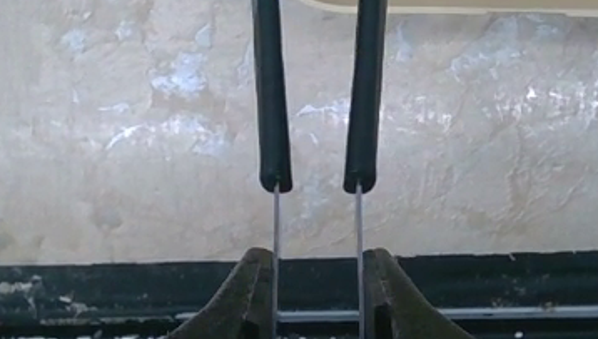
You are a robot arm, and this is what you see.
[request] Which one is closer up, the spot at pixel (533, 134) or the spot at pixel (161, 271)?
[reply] spot at pixel (533, 134)
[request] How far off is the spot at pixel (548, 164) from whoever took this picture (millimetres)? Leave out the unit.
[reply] 295
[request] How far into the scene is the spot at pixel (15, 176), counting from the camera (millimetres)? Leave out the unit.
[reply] 324
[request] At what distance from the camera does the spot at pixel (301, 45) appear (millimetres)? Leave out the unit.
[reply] 287
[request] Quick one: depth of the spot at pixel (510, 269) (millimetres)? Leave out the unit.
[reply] 316
